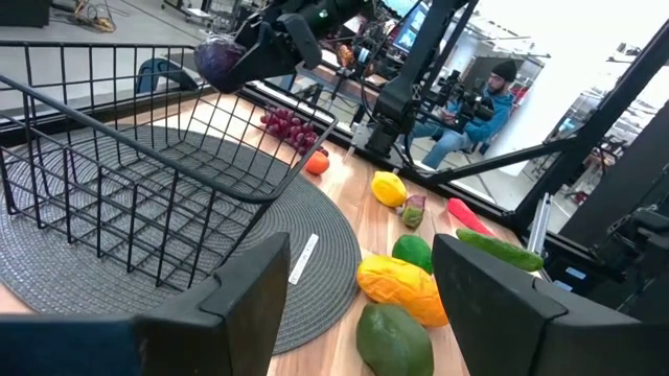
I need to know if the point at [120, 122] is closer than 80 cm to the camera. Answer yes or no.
yes

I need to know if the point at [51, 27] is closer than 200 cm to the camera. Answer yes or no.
no

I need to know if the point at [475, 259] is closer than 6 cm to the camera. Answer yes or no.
no

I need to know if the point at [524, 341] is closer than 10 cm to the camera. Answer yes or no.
yes

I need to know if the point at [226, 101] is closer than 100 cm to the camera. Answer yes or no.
yes

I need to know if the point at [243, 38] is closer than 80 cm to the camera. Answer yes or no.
yes

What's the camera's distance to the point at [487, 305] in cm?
About 7.6 cm.

